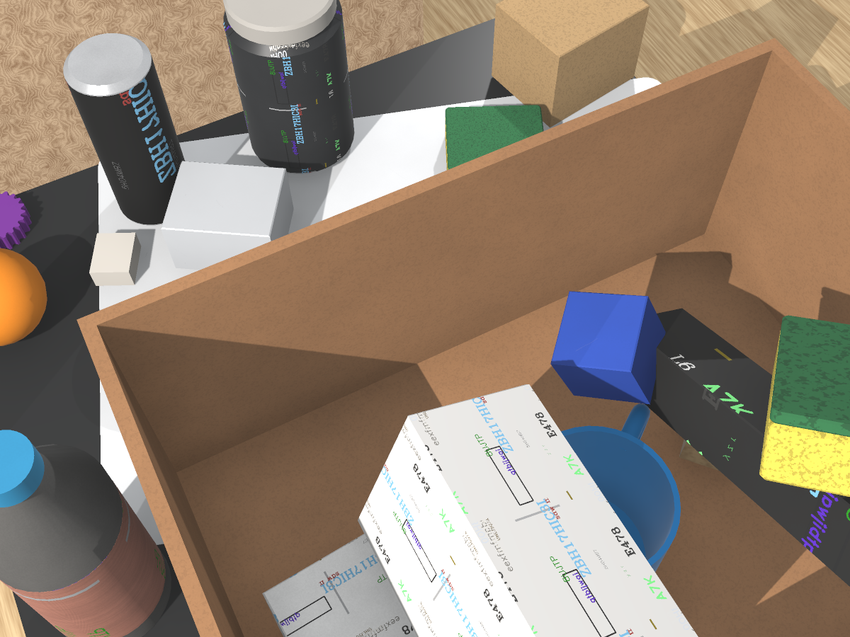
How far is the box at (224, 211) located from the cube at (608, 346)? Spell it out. twenty-eight centimetres
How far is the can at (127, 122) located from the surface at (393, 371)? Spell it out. twenty-three centimetres
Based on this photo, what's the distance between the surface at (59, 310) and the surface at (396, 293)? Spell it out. twenty-five centimetres
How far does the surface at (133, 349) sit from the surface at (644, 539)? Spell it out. thirty centimetres
